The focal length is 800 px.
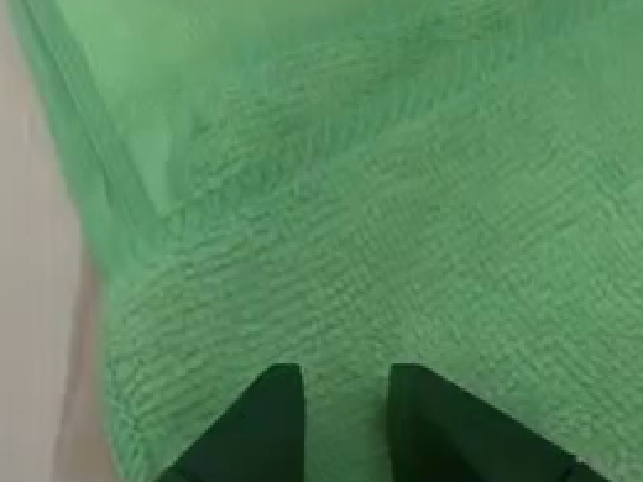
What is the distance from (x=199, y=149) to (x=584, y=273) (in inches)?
2.71

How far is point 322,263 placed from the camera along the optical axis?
131mm

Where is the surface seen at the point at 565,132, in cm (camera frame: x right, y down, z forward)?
(4.1, -1.8, 14.0)

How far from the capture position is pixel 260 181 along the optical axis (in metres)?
0.14

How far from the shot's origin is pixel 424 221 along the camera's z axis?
13.3cm

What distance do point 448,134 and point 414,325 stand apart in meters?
0.04

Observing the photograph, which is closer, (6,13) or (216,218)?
(216,218)

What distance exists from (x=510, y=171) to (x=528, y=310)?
0.03 metres

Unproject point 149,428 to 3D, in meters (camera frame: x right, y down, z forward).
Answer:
(-0.026, 0.029, 0.120)

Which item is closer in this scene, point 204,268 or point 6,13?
point 204,268

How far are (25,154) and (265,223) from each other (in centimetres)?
5.6

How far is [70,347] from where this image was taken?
0.440 feet

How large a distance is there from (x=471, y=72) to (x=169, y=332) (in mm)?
72

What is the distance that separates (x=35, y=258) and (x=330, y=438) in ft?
0.21

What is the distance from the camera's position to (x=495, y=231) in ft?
0.43

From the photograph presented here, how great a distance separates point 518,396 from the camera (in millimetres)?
119

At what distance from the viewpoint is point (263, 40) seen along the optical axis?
0.16 m

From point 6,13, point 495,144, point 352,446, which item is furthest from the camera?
point 6,13

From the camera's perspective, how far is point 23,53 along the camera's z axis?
169 mm

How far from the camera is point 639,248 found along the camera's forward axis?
0.419ft

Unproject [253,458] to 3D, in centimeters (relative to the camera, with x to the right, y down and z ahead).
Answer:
(-0.6, 2.0, 7.4)

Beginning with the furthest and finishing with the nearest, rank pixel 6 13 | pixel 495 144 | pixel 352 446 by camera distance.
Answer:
pixel 6 13
pixel 495 144
pixel 352 446
